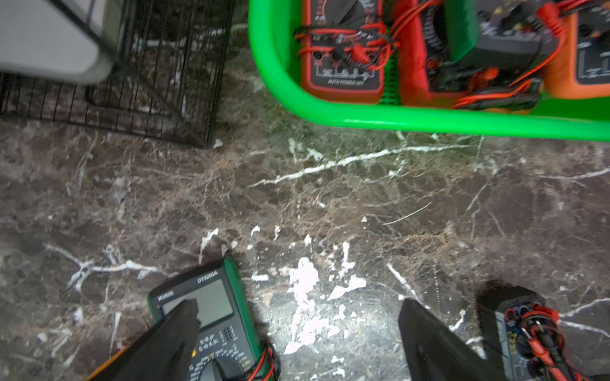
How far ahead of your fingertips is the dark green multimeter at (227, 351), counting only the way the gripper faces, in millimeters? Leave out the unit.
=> 59
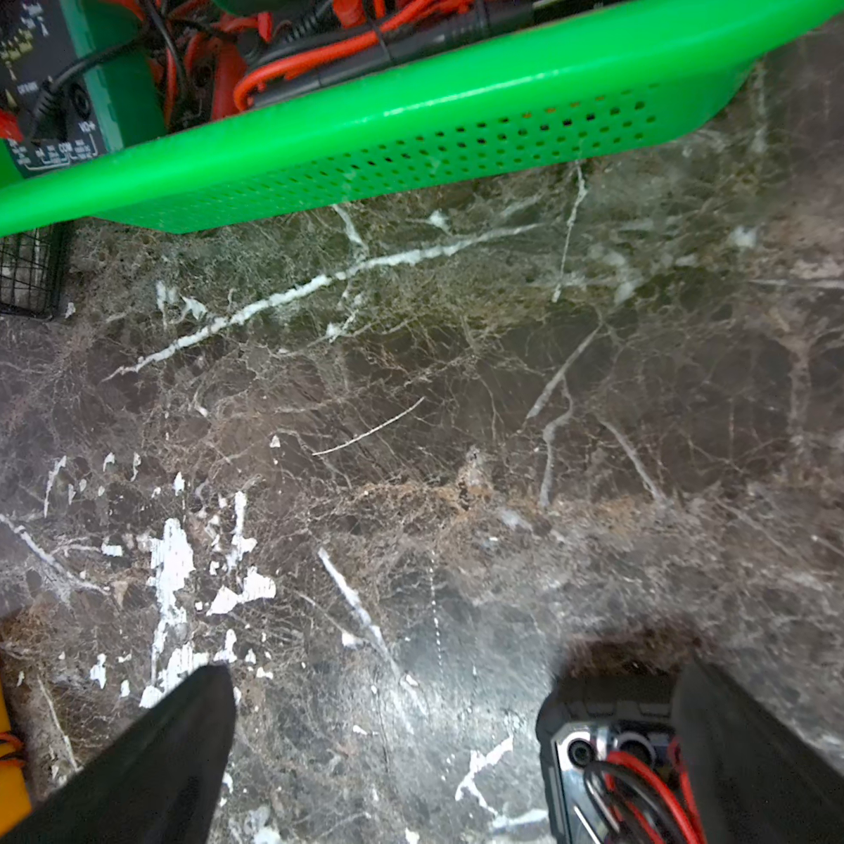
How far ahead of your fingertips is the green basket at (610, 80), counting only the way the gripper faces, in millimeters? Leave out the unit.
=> 57
